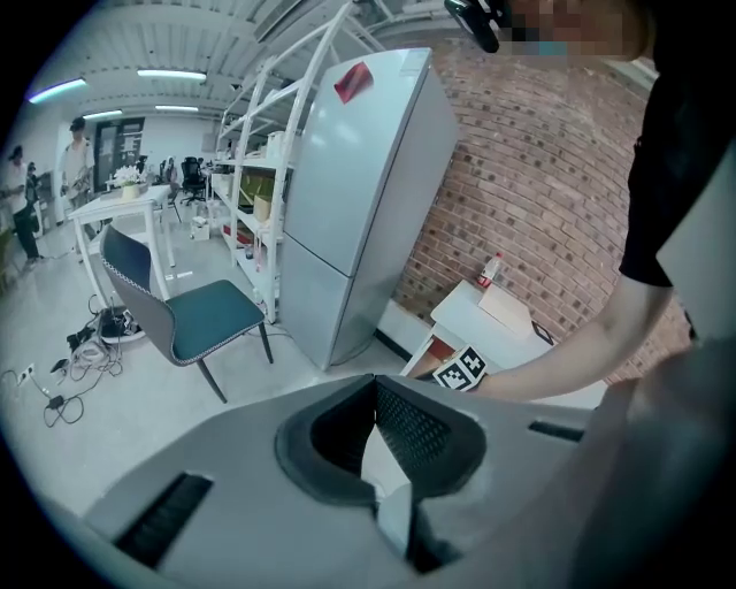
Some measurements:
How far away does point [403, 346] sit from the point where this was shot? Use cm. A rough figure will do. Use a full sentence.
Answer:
The camera is separated from point [403, 346] by 130 centimeters.
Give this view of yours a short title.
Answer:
Workspace beside a brick wall
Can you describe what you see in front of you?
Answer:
A bright indoor workspace with a tall fridge by a brick wall, white shelving, a chair, cables on the floor, and a person reaching in from the right.
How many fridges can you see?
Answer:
I can see one fridge.
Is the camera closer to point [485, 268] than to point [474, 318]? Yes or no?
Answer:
no
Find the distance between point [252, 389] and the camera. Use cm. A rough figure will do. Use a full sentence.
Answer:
In camera coordinates, point [252, 389] has a depth of 75 centimeters.
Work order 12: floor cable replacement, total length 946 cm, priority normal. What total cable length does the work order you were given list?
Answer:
946 cm
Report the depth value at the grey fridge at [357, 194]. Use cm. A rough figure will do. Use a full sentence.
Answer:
The z-distance from the camera to the grey fridge at [357, 194] is 54 centimeters.
